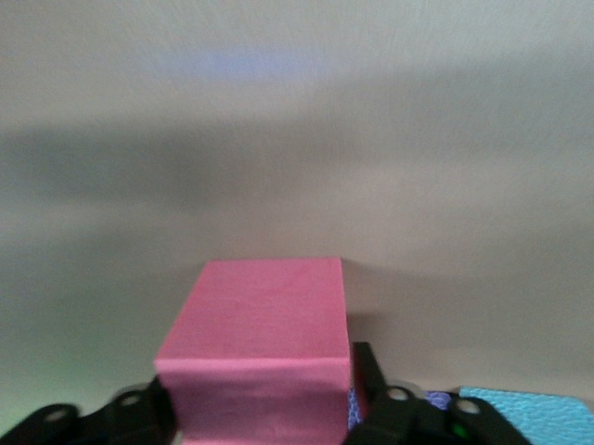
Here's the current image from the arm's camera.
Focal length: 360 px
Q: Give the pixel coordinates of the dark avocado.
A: Not found
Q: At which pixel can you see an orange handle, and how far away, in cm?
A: Not in the image
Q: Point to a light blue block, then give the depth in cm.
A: (523, 407), 17.3 cm
